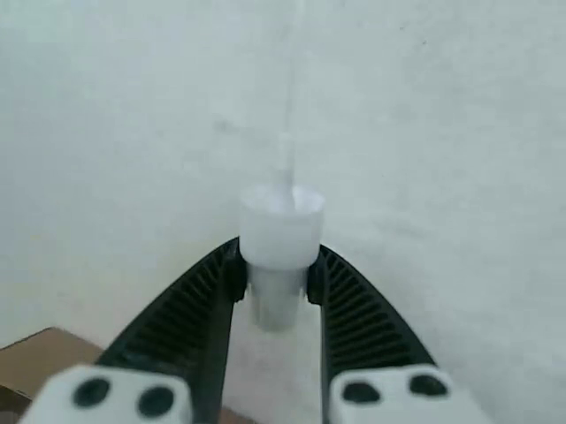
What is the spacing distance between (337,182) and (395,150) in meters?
0.029

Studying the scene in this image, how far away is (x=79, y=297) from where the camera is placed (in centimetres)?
25.3

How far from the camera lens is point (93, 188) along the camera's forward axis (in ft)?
0.784

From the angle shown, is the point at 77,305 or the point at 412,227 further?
the point at 77,305

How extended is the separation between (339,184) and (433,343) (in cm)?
8.3

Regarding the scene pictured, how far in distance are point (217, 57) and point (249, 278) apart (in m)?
0.123

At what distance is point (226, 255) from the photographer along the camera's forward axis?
127mm

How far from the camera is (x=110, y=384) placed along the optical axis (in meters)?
0.075

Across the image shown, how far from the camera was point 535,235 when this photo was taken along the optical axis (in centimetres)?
15.9

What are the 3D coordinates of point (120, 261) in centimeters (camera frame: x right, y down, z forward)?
(-10.2, 2.9, 23.7)

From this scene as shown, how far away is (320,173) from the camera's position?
0.187m

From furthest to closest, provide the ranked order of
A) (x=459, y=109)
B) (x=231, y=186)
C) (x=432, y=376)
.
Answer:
(x=231, y=186) → (x=459, y=109) → (x=432, y=376)

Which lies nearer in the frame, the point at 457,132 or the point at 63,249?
the point at 457,132

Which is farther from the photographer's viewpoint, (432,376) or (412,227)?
(412,227)

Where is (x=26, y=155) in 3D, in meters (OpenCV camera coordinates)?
(-0.172, -0.037, 0.257)

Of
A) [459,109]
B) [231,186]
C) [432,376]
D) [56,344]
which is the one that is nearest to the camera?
[432,376]

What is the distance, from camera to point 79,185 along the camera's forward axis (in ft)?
0.798

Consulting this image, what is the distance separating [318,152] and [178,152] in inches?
3.10

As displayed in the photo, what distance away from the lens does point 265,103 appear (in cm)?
19.3

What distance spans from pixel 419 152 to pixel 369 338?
10.1cm

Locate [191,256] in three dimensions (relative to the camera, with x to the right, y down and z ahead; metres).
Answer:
(-0.056, 0.024, 0.218)

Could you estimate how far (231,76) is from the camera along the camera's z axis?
0.652 feet

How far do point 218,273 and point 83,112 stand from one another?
6.83 inches
